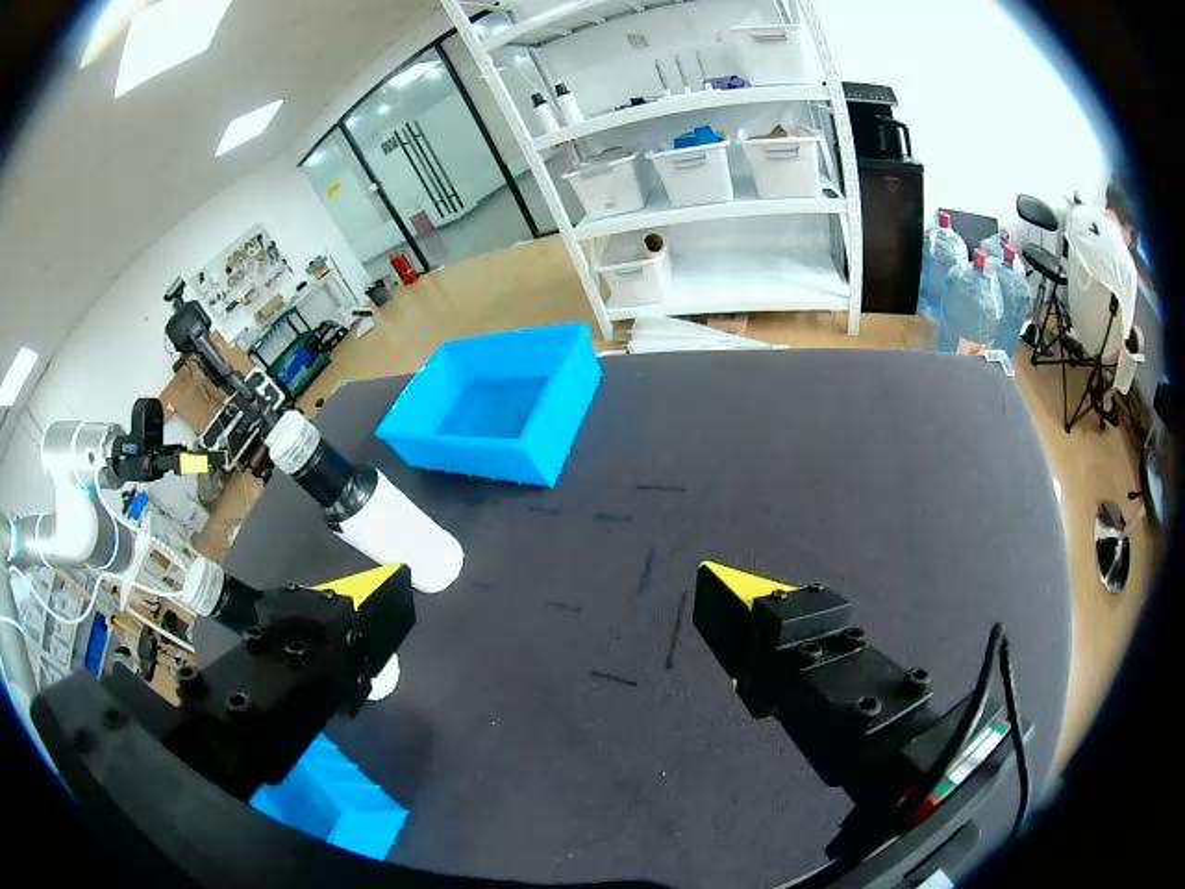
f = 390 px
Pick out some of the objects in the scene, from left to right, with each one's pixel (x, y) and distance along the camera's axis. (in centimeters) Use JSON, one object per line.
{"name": "white bottle", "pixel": [361, 506], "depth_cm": 25.5}
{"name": "blue plastic bin", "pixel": [511, 406], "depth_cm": 47.1}
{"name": "white bottle", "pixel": [571, 112], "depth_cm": 107.6}
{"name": "white storage bin", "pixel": [611, 186], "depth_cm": 125.3}
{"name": "white storage bin", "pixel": [634, 275], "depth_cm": 148.9}
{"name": "white metal shelf", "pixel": [660, 213], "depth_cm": 123.2}
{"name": "white storage bin", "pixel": [695, 175], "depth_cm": 106.5}
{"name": "white storage bin", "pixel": [782, 167], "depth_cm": 91.1}
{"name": "white metal shelf", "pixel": [806, 280], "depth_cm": 134.4}

